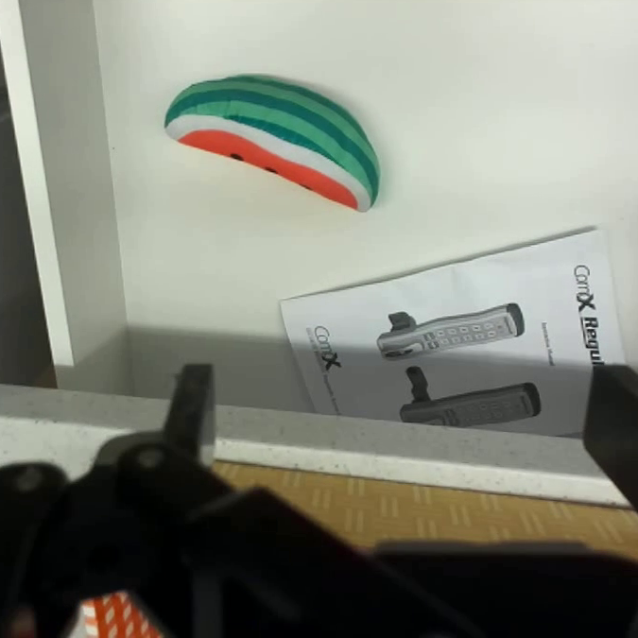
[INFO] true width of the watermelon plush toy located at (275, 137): 5 centimeters
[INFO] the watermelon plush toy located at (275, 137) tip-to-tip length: 13 centimeters
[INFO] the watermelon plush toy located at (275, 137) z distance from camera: 40 centimeters
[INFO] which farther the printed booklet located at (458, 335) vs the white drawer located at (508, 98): the printed booklet
